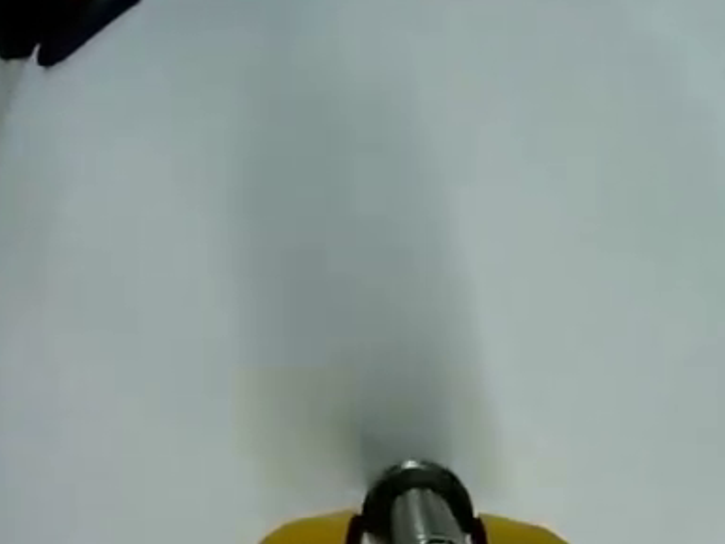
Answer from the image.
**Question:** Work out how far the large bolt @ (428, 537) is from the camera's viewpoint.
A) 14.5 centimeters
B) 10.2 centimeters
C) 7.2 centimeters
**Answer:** C) 7.2 centimeters

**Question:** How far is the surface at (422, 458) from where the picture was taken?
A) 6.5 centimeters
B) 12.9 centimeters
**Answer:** B) 12.9 centimeters

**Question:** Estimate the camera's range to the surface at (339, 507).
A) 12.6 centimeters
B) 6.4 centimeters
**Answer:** A) 12.6 centimeters

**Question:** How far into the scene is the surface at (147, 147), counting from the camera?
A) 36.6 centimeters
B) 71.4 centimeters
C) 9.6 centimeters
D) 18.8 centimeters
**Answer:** D) 18.8 centimeters

